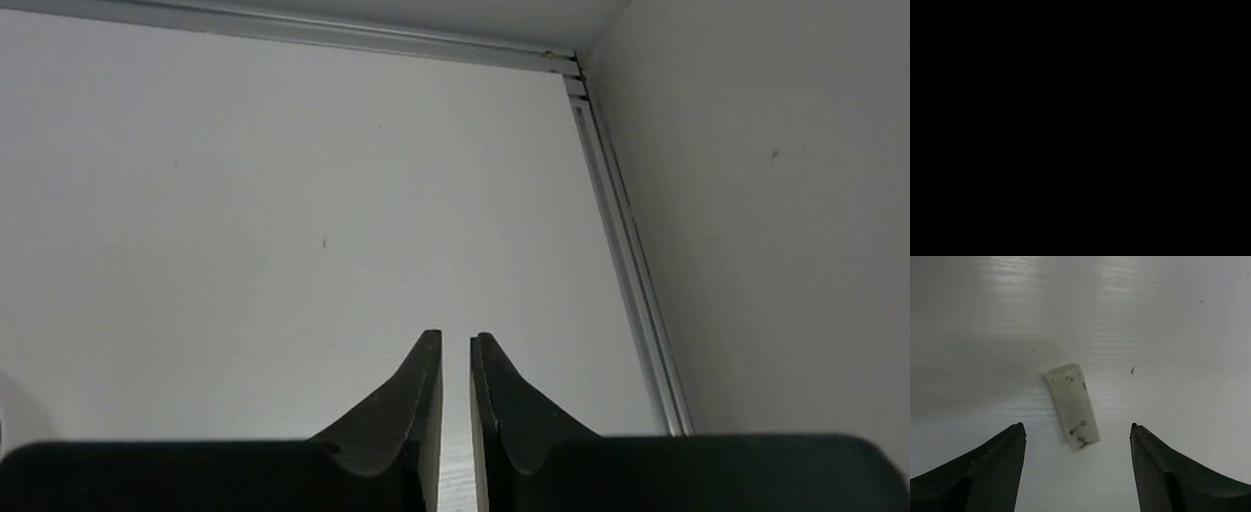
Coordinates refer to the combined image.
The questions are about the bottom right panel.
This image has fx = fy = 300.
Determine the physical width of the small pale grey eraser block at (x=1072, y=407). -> 0.8 in
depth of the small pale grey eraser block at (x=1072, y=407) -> 7.1 in
